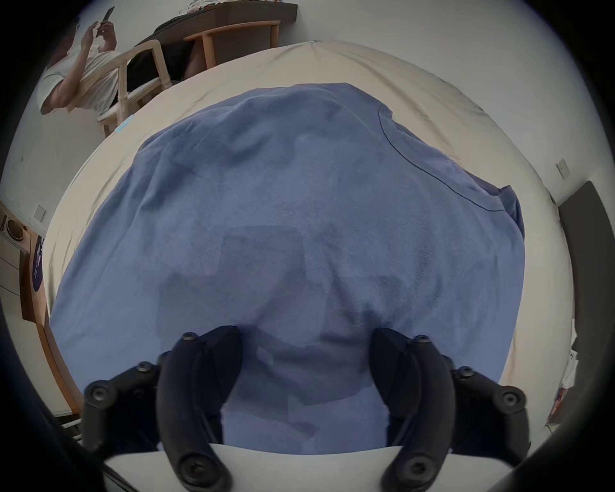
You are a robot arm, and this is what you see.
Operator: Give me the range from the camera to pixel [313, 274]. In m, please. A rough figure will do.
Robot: 0.14 m
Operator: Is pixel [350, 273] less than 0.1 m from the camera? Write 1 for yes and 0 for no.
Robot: 0
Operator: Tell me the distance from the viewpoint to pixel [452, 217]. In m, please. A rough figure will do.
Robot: 0.13 m
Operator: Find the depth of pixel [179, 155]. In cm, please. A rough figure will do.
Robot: 15 cm
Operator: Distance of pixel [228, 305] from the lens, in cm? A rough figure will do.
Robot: 13 cm
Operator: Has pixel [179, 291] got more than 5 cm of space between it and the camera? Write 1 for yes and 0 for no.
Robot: 1
